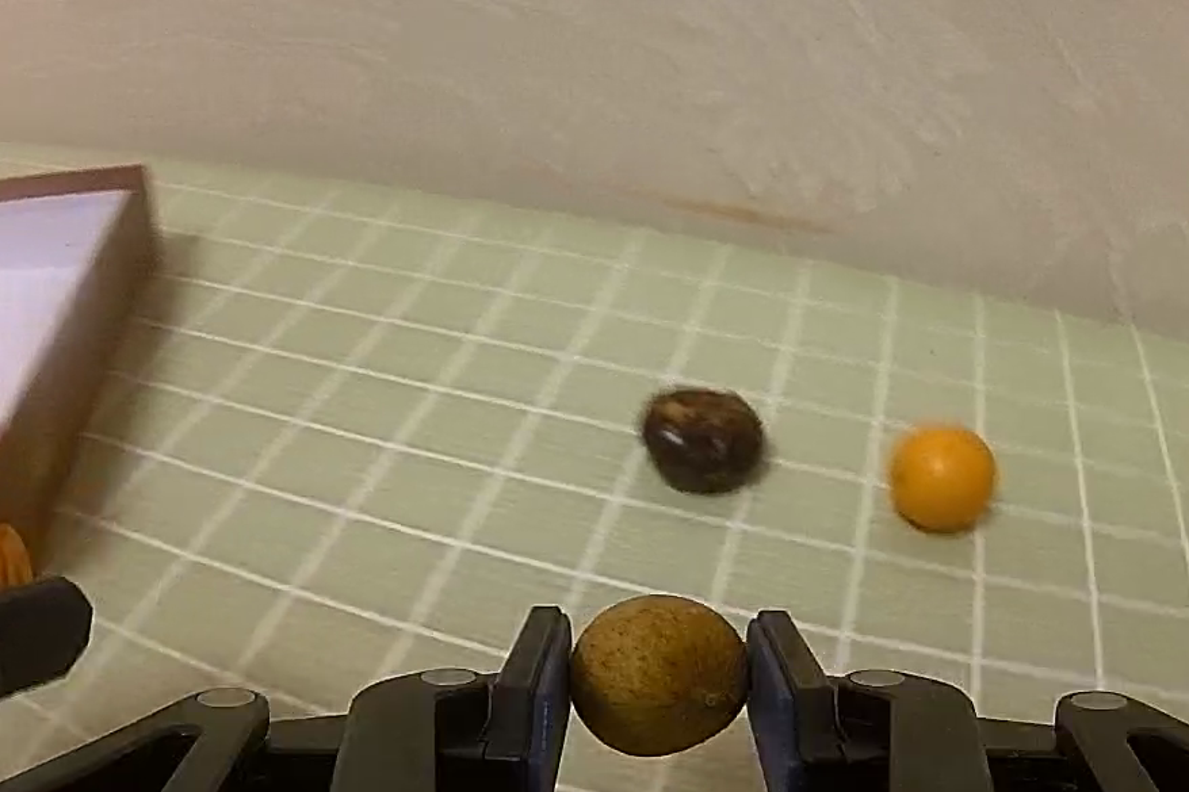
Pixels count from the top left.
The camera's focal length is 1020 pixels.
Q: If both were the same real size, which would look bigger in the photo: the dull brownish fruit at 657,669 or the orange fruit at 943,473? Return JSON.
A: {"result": "the dull brownish fruit"}
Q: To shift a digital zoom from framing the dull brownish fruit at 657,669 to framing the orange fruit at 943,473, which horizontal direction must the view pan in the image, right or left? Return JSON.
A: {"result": "right"}
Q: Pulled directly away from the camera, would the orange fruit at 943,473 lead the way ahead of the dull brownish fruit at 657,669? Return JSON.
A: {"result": "yes"}
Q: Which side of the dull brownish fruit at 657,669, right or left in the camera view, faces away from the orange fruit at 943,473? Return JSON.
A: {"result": "left"}
